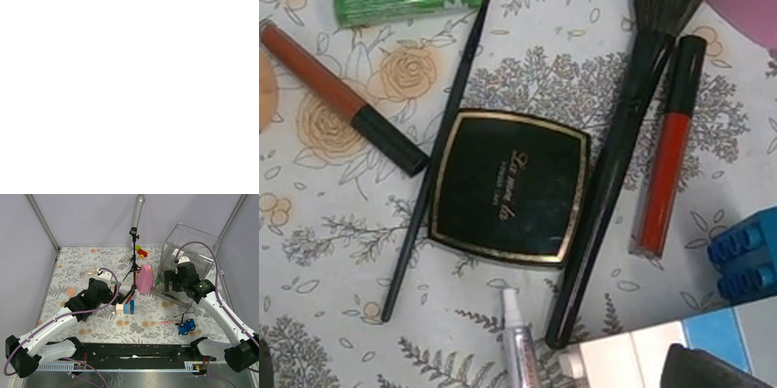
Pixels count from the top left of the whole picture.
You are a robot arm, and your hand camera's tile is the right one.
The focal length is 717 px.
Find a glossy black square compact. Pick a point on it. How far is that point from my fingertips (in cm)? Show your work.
Where the fingertips would meet: at (460, 365), depth ~ 14.9 cm
Glossy black square compact: at (508, 186), depth ~ 31.3 cm
Ahead = object depth - fingertip depth = 31.3 - 14.9 = 16.4 cm
Right of the fingertips ~ 1.9 cm
Down from the fingertips ~ -5.7 cm
Total distance = sqrt(ahead**2 + right**2 + down**2) = sqrt(16.4**2 + 1.9**2 + (-5.7)**2) = 17.5 cm
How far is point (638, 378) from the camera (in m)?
0.259
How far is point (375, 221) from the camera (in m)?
0.334
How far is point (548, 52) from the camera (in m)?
0.340
